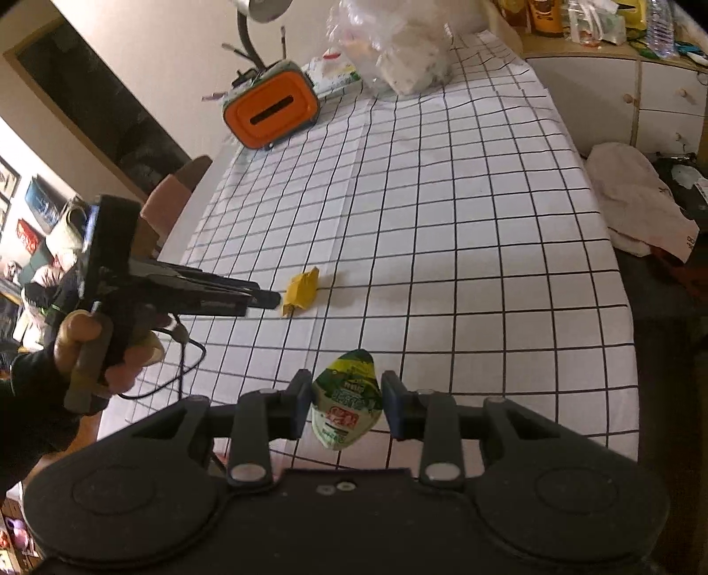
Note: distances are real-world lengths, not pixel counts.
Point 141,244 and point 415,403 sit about 35 inches from each other.
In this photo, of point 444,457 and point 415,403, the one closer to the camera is point 444,457.
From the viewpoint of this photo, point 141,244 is 30 inches away.
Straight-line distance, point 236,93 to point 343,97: 9 inches.
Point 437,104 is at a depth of 19 inches.
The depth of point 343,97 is 25 inches.
